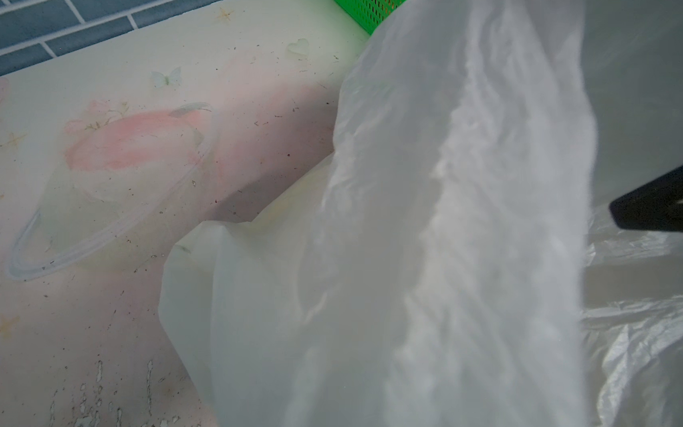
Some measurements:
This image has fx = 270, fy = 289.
For the spot at pixel (55, 204) versus the spot at pixel (37, 367), closer to the camera is the spot at pixel (37, 367).
The distance between the camera and the spot at pixel (111, 336) comes out to 9 inches.
The distance from the camera to the spot at pixel (113, 243) is 11 inches.
From the viewpoint of this photo, the spot at pixel (6, 189) is 11 inches away.
The camera is separated from the spot at pixel (22, 389) by 8 inches.
